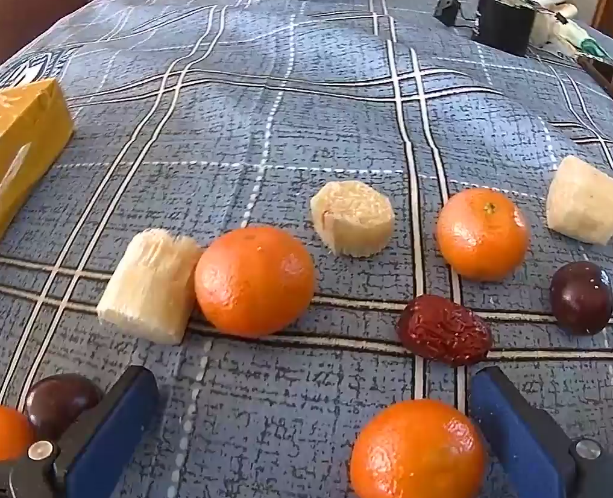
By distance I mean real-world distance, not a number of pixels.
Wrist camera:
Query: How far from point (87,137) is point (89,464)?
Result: 0.206 metres
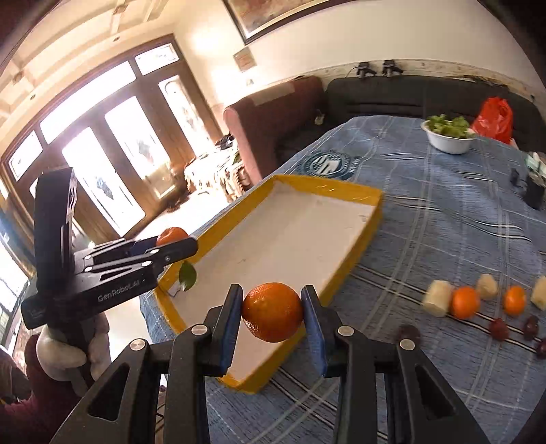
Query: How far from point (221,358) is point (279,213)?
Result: 0.330 metres
